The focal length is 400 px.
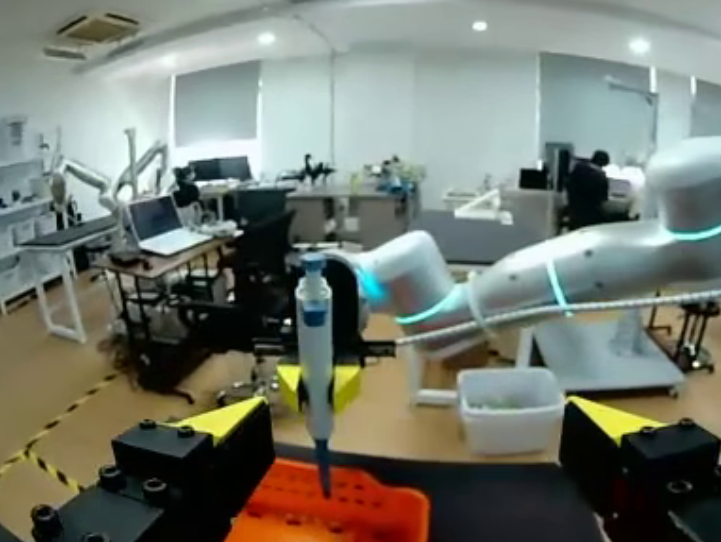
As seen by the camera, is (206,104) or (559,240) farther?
(206,104)

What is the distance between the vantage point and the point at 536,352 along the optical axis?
2.143 metres

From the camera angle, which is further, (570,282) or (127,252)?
(127,252)

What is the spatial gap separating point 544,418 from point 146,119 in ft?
20.694

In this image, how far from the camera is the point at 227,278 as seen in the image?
2931 mm

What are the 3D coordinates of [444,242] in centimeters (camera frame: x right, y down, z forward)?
(38.7, -13.0, 182.1)

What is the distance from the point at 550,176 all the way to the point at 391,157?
6.516 feet

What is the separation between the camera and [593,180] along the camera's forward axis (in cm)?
369.4

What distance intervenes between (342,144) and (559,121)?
280.5cm

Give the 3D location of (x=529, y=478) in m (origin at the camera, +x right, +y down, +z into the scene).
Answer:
(0.230, 0.300, 0.479)

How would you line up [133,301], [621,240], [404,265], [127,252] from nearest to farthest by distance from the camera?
[621,240]
[404,265]
[127,252]
[133,301]

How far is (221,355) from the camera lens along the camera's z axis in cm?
237.6

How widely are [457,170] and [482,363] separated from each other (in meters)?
3.166

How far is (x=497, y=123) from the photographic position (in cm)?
447.9

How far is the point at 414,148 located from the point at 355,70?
126.8 cm

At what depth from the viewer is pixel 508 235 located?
197.5 centimetres

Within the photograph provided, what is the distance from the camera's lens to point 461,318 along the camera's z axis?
0.507 metres

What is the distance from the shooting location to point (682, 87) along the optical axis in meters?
3.750

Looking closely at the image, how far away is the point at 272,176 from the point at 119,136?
2.416m

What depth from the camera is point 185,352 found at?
239.2 cm

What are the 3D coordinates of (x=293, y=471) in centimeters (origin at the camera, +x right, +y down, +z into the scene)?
(-8.6, 23.8, 43.4)

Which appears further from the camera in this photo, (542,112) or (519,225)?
(542,112)

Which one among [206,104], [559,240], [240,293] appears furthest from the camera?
[206,104]
